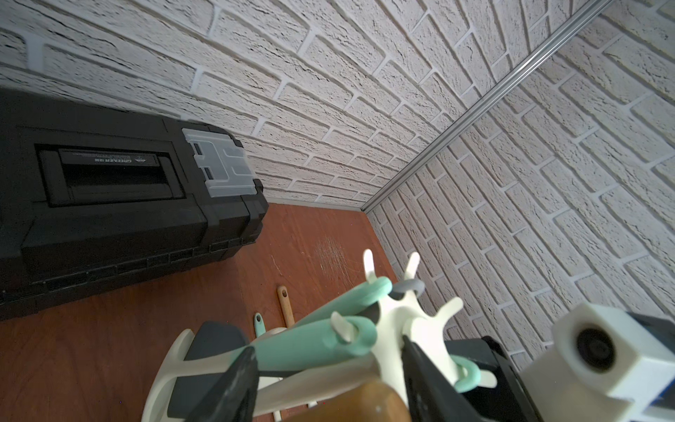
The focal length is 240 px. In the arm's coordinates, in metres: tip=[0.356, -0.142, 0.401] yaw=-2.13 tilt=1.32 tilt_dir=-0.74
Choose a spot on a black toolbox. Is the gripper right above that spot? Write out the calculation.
Black toolbox: at (125, 207)
Where the gripper would land: below the picture
Gap right in the picture ≈ -0.146 m
Gap up in the picture ≈ 0.172 m
Picture right, in the arm's axes = (cos(yaw), sin(yaw)) = (cos(-2.13), sin(-2.13)) = (-0.531, -0.848)
Picture up, in the arm's axes = (-sin(yaw), cos(yaw)) = (0.848, -0.531)
Move = gap right * picture right + gap up * picture up = -0.146 * (-0.531, -0.848) + 0.172 * (0.848, -0.531) = (0.223, 0.032) m
New position = tip + move = (0.356, -0.142) + (0.223, 0.032) = (0.579, -0.110) m
Length of the move = sqrt(0.223^2 + 0.032^2) = 0.225 m
Lined up (within 0.02 m)? 0.225 >= 0.02, so no
